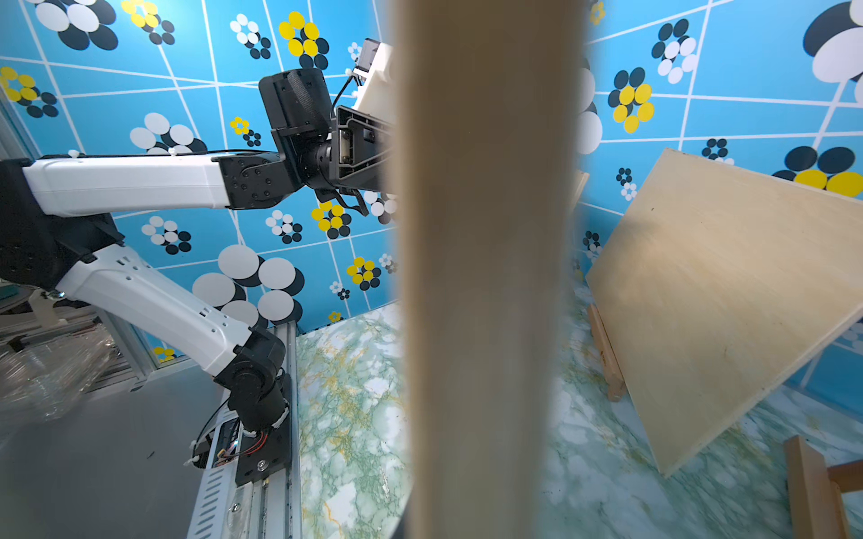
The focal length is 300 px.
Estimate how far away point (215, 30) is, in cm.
53.7
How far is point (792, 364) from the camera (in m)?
0.253
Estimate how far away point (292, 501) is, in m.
0.388
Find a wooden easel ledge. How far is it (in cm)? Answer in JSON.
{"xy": [605, 345], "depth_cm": 51.7}
